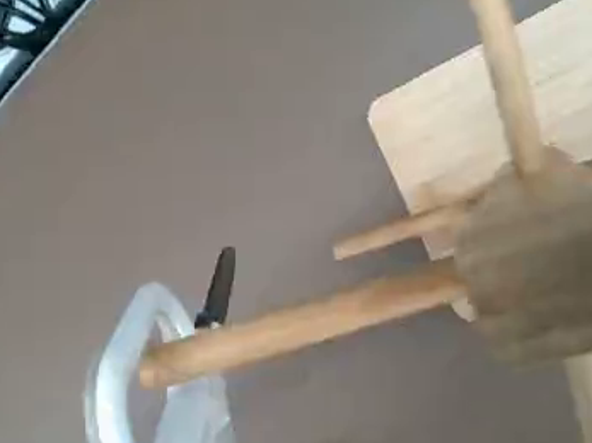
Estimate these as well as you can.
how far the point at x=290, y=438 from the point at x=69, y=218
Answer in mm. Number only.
260

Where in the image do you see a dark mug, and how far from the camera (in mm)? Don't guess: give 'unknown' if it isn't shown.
unknown

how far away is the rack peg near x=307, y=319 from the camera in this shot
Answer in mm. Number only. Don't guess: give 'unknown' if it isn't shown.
146

